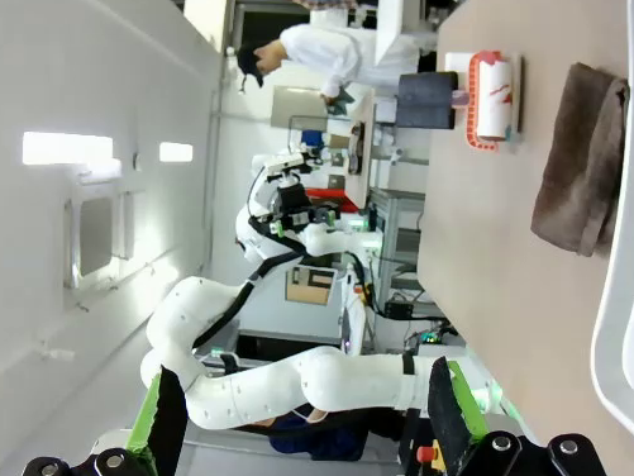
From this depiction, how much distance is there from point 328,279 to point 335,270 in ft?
0.344

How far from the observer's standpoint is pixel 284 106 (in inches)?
243.00

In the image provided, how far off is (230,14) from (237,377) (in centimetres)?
607.9

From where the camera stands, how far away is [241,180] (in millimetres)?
6179

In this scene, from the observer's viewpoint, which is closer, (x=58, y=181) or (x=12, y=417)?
(x=12, y=417)

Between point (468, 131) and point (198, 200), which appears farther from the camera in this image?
point (198, 200)

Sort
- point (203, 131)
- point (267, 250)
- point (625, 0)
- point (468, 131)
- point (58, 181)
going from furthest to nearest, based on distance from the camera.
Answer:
point (203, 131)
point (58, 181)
point (267, 250)
point (468, 131)
point (625, 0)

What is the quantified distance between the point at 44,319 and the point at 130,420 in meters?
1.756

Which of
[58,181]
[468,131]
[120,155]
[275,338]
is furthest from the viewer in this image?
[275,338]

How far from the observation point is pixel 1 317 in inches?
75.79

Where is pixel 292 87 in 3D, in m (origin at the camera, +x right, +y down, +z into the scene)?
(-0.314, -2.055, 6.124)

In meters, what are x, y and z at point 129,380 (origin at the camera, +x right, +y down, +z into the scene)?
(-1.605, 1.240, 3.651)

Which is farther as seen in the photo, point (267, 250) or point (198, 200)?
point (198, 200)

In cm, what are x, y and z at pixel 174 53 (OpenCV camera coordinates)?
(-139.4, -182.5, 417.8)

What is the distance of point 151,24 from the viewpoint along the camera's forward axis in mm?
3498

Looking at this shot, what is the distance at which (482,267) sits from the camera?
0.676 m

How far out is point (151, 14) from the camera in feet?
11.305

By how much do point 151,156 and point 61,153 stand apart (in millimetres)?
1539

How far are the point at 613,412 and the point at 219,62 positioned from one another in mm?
6275

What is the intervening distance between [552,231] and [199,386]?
725mm

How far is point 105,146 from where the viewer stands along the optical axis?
2.997m

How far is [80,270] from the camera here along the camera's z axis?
108.28 inches

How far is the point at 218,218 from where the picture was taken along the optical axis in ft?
20.338
